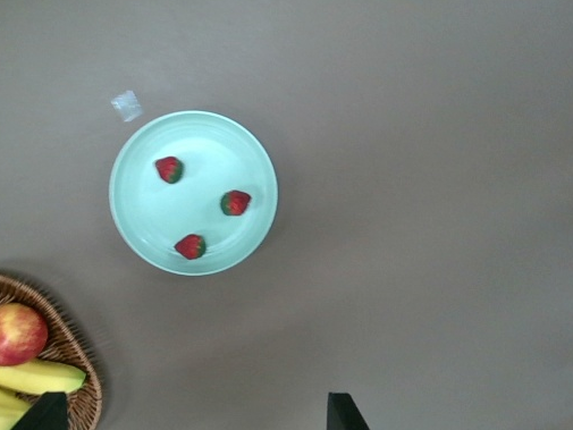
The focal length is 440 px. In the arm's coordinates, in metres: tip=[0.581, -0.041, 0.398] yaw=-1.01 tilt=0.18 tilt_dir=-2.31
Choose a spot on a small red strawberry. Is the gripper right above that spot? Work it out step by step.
Small red strawberry: at (235, 202)
Going straight down, the gripper lands at: (202, 202)
Gap right in the picture ≈ 0.039 m
Gap up in the picture ≈ 0.002 m
Picture right, in the arm's axes = (cos(yaw), sin(yaw)) = (cos(-1.01), sin(-1.01)) = (0.532, -0.847)
Picture up, in the arm's axes = (-sin(yaw), cos(yaw)) = (0.847, 0.532)
Move = gap right * picture right + gap up * picture up = 0.039 * (0.532, -0.847) + 0.002 * (0.847, 0.532) = (0.022, -0.032) m
New position = tip + move = (0.581, -0.041) + (0.022, -0.032) = (0.603, -0.073) m
Length of the move = sqrt(0.022^2 + (-0.032)^2) = 0.039 m
Lined up (within 0.02 m)? 0.039 >= 0.02, so no
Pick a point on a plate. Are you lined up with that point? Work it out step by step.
Plate: at (157, 212)
Going straight down, the gripper lands at: (202, 202)
Gap right in the picture ≈ -0.057 m
Gap up in the picture ≈ -0.012 m
Picture right, in the arm's axes = (cos(yaw), sin(yaw)) = (cos(-1.01), sin(-1.01)) = (0.532, -0.847)
Picture up, in the arm's axes = (-sin(yaw), cos(yaw)) = (0.847, 0.532)
Move = gap right * picture right + gap up * picture up = -0.057 * (0.532, -0.847) + (-0.012) * (0.847, 0.532) = (-0.040, 0.042) m
New position = tip + move = (0.581, -0.041) + (-0.040, 0.042) = (0.541, 0.001) m
Length of the move = sqrt((-0.040)^2 + 0.042^2) = 0.058 m
Lined up (within 0.02 m)? 0.058 >= 0.02, so no
